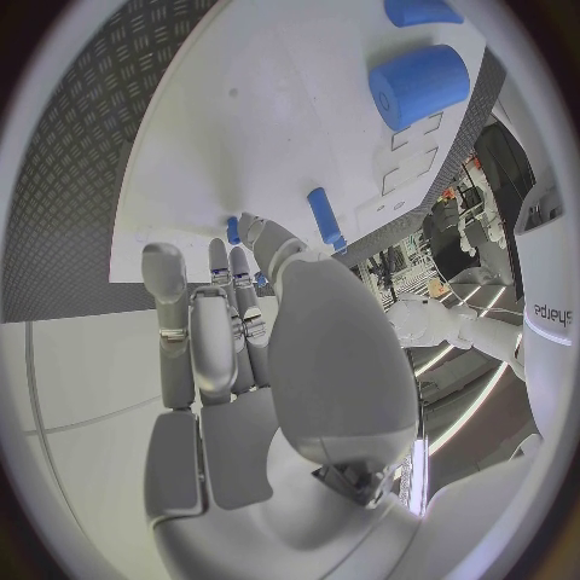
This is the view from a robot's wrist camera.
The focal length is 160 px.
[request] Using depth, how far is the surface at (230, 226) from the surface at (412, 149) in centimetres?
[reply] Approximately 16.7 centimeters.
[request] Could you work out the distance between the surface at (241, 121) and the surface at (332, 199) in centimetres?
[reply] Approximately 12.1 centimeters.
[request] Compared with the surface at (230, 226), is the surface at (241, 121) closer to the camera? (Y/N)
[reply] Y.
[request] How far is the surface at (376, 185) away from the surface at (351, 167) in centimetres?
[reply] Approximately 5.8 centimeters.
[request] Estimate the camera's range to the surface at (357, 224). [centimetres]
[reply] Approximately 24.0 centimeters.
